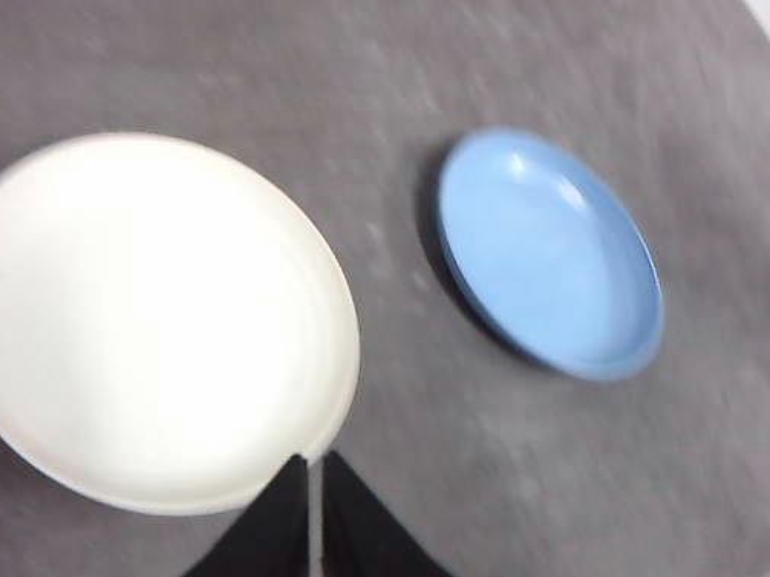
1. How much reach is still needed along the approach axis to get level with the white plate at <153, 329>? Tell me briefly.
About 22.8 centimeters.
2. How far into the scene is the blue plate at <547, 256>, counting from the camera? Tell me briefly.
Close to 52.5 centimeters.
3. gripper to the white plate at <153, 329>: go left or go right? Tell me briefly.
Going by the photo, left.
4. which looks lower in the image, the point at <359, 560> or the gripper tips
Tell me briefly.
In the image, the point at <359, 560> appears lower than the gripper tips.
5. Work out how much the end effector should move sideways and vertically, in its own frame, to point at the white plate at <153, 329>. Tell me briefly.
Go 8.5 centimeters to the left and 6.6 centimeters down.
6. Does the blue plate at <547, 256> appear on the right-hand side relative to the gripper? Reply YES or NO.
YES
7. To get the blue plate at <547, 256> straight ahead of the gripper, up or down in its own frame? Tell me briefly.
Move the gripper down.
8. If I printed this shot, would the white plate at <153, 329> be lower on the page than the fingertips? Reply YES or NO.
NO.
